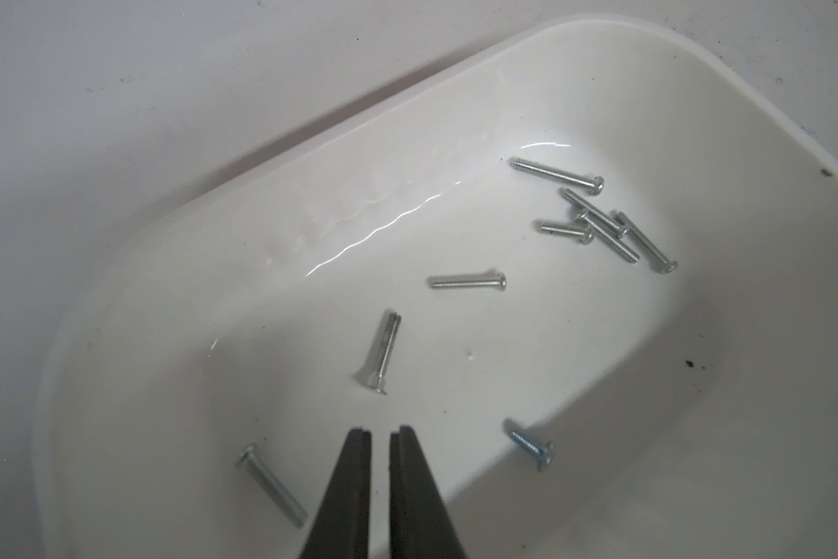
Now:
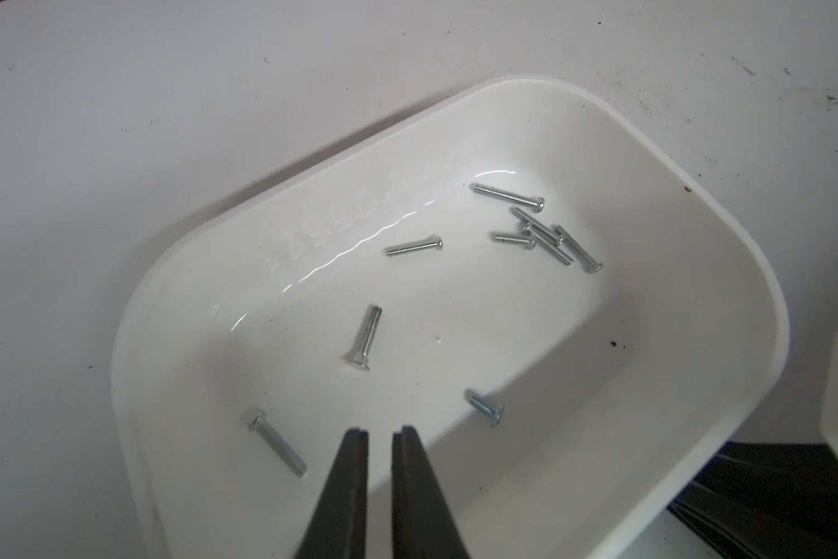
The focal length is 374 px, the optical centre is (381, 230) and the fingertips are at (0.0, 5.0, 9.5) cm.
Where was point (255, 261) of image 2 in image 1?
[240, 258]
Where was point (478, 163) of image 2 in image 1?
[522, 132]
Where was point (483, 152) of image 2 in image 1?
[529, 118]
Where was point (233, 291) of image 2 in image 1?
[214, 295]
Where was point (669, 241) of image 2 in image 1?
[781, 239]
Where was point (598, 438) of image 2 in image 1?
[671, 484]
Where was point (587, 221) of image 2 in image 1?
[659, 207]
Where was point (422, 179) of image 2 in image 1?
[451, 153]
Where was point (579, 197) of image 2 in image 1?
[650, 177]
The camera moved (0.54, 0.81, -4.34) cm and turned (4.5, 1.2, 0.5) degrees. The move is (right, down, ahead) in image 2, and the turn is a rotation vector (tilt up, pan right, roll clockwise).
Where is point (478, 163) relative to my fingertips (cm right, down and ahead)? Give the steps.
Same point in image 1: (522, 132)
Lens distortion: small
Corrected for the turn = (522, 132) rotated by (-4.5, -1.2, -0.5) degrees = (510, 162)
Disparity in x = 510 - 478 = 32 px
Pixels from centre = 510 - 381 = 129 px
Depth = (focal length × move right - pixels from centre × move ahead) / disparity = (374 × 0.54 - 129 × (-4.34)) / 32 = (201.96 - (-559.86)) / 32 = 761.82 / 32 = 23.8 cm
Right of the camera ≈ 6.1 cm
Down from the camera ≈ -4.0 cm
From the fingertips = (right, down, depth) - fingertips = (6.1, -4.0, 23.8) - (0.0, 5.0, 9.5) = (6.1, -9.0, 14.3) cm
Between the fingers? no
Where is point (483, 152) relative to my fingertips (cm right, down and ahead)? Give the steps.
Same point in image 1: (529, 118)
Lens distortion: small
Corrected for the turn = (529, 118) rotated by (-4.5, -1.2, -0.5) degrees = (516, 149)
Disparity in x = 516 - 483 = 33 px
Pixels from centre = 516 - 381 = 135 px
Depth = (focal length × move right - pixels from centre × move ahead) / disparity = (374 × 0.54 - 135 × (-4.34)) / 33 = (201.96 - (-585.9)) / 33 = 787.86 / 33 = 23.9 cm
Right of the camera ≈ 6.5 cm
Down from the camera ≈ -4.7 cm
From the fingertips = (right, down, depth) - fingertips = (6.5, -4.7, 23.9) - (0.0, 5.0, 9.5) = (6.5, -9.7, 14.4) cm
Between the fingers? no
